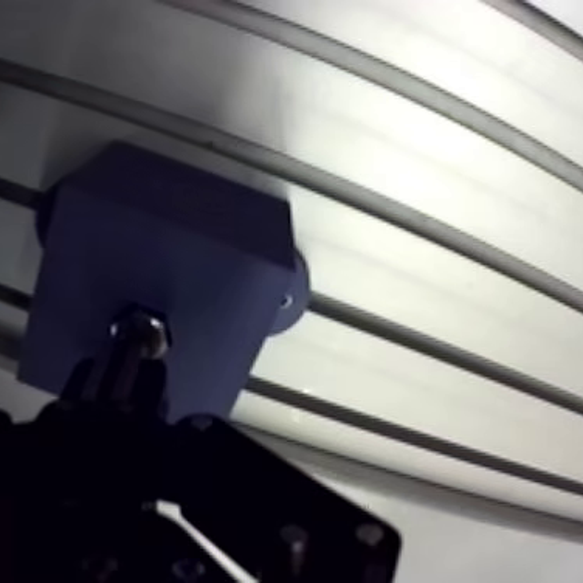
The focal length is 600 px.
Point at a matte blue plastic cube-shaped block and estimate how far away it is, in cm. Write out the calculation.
Location: (169, 244)
Opposite edges: (43, 257), (276, 310)
Size in pixels = √((276 - 43)² + (310 - 257)²) = 239 px
True size ≈ 7.4 cm
Depth = focal length × true size / size in pixels = 600 × 7.4 / 239 = 18.6 cm
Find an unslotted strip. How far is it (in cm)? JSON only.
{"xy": [65, 90], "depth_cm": 22.7}
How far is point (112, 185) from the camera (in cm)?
18.1
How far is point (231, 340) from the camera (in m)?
0.19
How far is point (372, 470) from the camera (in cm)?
29.7
